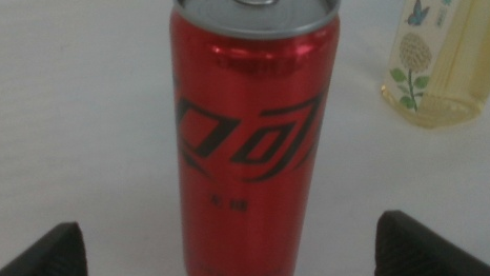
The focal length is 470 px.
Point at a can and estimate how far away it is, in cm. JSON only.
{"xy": [251, 131], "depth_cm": 15.9}
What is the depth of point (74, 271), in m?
0.11
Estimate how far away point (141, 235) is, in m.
0.26
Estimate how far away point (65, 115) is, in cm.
35.0
